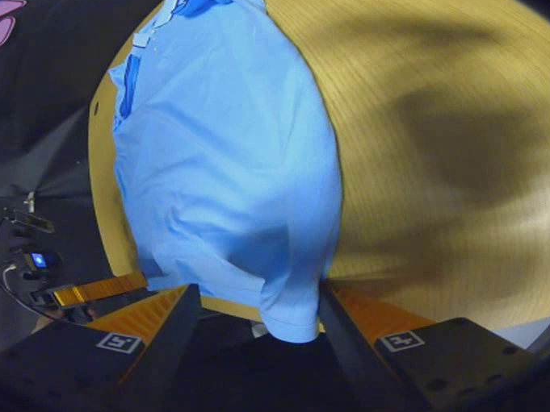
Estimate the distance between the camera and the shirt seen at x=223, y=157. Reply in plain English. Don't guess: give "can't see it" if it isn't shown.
The camera is 215 mm from the shirt seen at x=223, y=157.
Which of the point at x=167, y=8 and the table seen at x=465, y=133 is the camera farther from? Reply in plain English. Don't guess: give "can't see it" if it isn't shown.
The point at x=167, y=8 is further away.
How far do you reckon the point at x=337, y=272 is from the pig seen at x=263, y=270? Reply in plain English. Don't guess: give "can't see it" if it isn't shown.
can't see it
